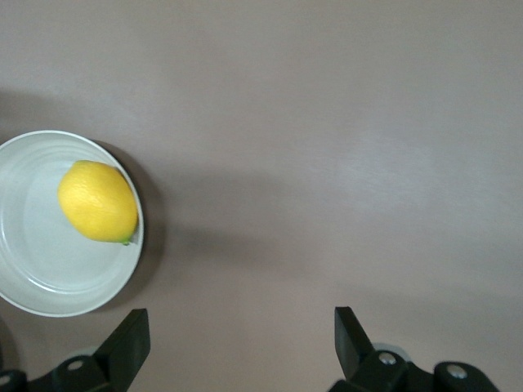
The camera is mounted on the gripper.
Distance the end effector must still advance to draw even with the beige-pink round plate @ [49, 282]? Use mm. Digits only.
184
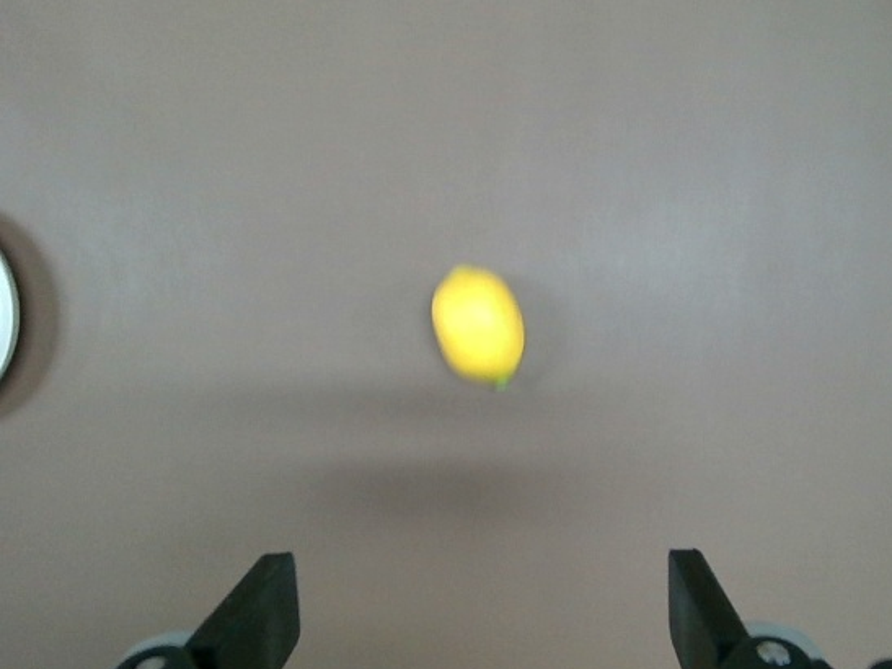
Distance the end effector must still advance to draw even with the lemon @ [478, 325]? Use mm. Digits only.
266
